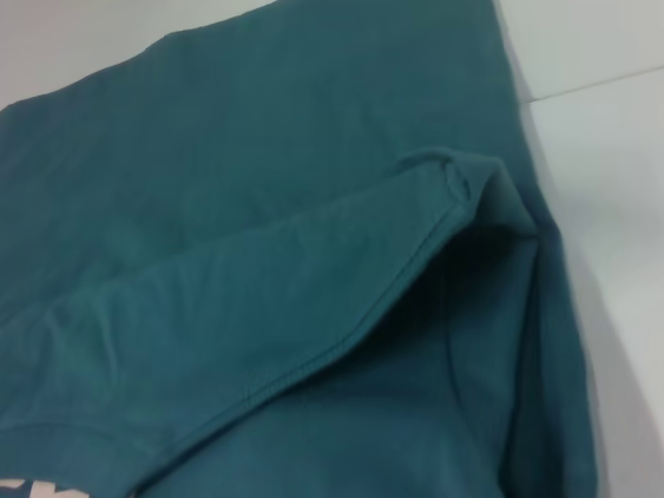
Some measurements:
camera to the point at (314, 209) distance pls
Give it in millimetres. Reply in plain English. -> The camera is separated from the point at (314, 209) by 320 millimetres.
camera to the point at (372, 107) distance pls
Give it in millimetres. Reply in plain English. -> The camera is separated from the point at (372, 107) by 364 millimetres.
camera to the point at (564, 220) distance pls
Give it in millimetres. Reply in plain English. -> The camera is separated from the point at (564, 220) by 275 millimetres.
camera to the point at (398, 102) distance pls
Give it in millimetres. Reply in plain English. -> The camera is separated from the point at (398, 102) by 358 millimetres.
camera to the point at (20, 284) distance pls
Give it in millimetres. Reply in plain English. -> The camera is separated from the point at (20, 284) by 396 millimetres.
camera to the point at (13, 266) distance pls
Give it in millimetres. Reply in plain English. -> The camera is separated from the point at (13, 266) by 412 millimetres.
